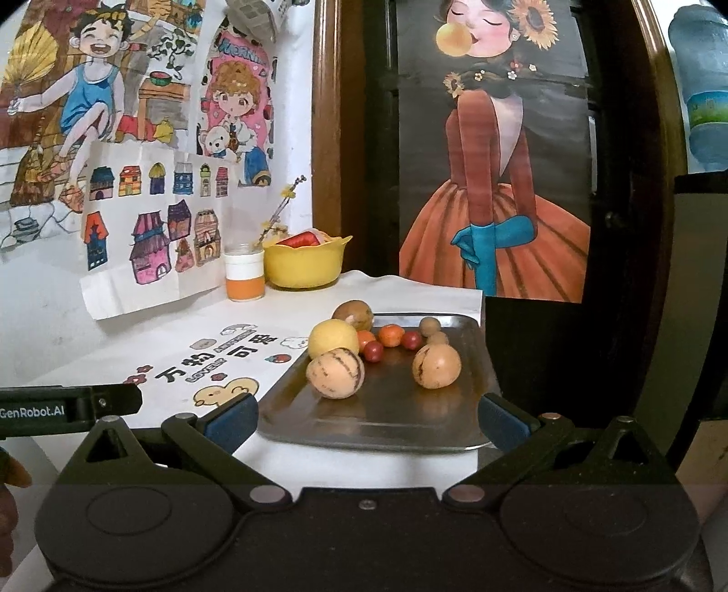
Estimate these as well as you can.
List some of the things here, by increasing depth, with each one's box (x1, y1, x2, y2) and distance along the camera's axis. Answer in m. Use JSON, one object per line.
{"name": "metal tray", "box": [258, 313, 499, 453], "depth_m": 0.285}
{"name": "brown round fruit", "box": [306, 348, 365, 399], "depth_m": 0.290}
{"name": "brown round fruit", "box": [412, 344, 462, 389], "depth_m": 0.307}
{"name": "yellow round fruit", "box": [308, 319, 359, 359], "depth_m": 0.350}
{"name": "brown round fruit", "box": [363, 341, 384, 363], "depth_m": 0.378}
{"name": "brown round fruit", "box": [427, 331, 449, 345], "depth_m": 0.384}
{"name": "small orange fruit", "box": [357, 331, 376, 352], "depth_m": 0.402}
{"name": "brown round fruit", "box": [401, 331, 423, 351], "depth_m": 0.404}
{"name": "brown round fruit", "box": [378, 324, 405, 347], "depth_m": 0.414}
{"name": "brown round fruit", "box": [332, 300, 374, 332], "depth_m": 0.428}
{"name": "brown round fruit", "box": [419, 317, 441, 337], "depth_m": 0.439}
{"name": "orange and white jar", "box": [223, 244, 265, 302], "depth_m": 0.613}
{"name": "yellow plastic basket", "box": [264, 236, 353, 289], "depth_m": 0.673}
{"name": "yellow round fruit", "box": [436, 23, 473, 57], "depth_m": 0.779}
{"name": "woman poster", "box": [400, 0, 589, 302], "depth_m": 0.940}

